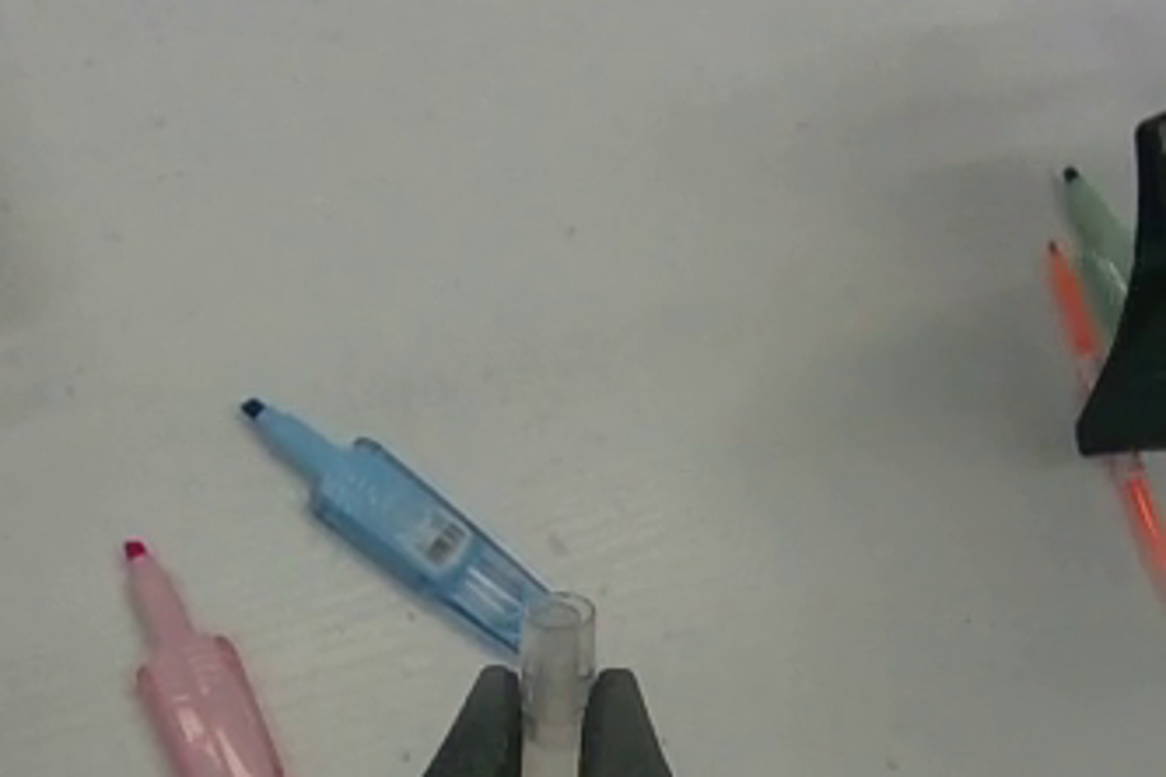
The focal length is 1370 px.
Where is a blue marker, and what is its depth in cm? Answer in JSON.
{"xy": [369, 495], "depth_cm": 38.4}
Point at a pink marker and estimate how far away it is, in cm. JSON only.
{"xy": [197, 694], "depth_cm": 35.7}
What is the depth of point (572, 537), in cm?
41.4
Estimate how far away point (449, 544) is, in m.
0.387
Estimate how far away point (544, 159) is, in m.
0.448
